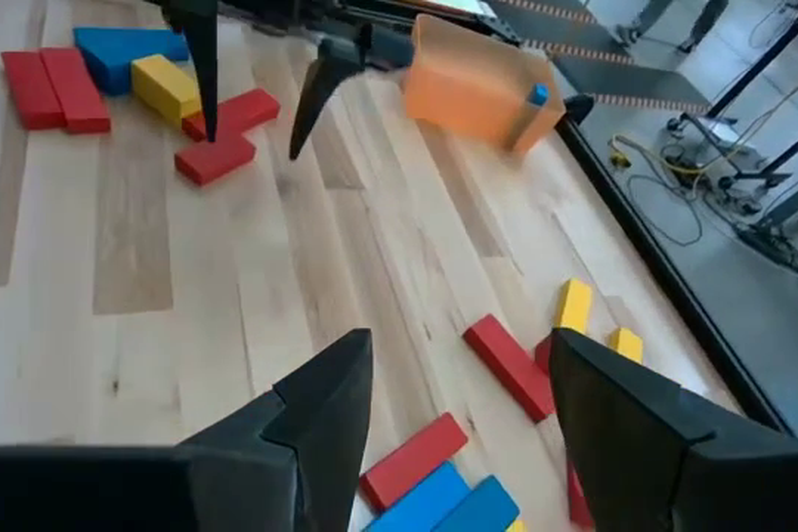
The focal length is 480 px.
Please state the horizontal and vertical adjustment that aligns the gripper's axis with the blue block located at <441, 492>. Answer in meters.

0.006 meters to the right, then 0.179 meters down.

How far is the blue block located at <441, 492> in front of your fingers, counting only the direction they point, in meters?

0.133 meters.

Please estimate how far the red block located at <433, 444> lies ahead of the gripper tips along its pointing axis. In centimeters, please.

15.8 centimeters.

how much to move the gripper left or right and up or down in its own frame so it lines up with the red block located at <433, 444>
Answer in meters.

0.002 meters to the right, then 0.163 meters down.

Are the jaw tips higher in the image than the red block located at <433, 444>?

Yes.

